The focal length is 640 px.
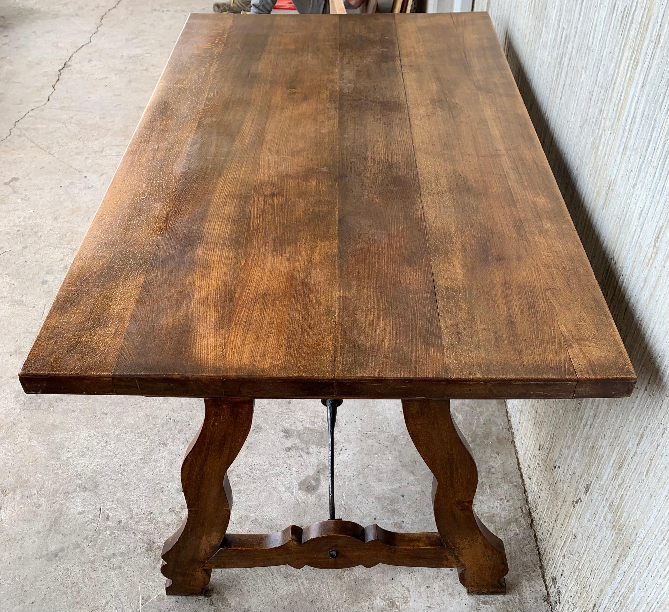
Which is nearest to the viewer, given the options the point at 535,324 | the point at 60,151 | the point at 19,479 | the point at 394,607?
the point at 535,324

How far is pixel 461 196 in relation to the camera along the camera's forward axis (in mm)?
1219

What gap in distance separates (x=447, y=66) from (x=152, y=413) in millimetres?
1261

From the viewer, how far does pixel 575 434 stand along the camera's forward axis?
127 centimetres

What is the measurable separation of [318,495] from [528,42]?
1315 millimetres

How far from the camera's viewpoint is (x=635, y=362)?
1.02 metres

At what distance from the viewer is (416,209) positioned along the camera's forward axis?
1192 millimetres

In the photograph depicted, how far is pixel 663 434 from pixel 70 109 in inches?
128

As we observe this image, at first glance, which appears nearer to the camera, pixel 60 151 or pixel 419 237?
pixel 419 237

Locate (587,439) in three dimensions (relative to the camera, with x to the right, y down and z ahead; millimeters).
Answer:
(478, 253, 1210)

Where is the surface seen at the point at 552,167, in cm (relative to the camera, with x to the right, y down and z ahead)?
(51, -33, 151)

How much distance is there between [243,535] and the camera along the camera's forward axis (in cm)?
136

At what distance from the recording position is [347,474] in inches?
65.1

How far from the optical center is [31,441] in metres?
1.75

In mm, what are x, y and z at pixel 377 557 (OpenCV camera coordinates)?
(89, 515, 1307)

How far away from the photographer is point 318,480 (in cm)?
164

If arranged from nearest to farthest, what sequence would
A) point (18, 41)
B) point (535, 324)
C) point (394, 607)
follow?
1. point (535, 324)
2. point (394, 607)
3. point (18, 41)

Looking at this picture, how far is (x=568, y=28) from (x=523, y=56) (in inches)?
16.4

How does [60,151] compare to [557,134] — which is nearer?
[557,134]

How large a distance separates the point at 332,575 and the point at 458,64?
4.34 ft

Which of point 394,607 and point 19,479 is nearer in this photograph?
point 394,607

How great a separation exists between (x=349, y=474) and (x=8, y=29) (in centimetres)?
405

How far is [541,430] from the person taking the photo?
1490mm
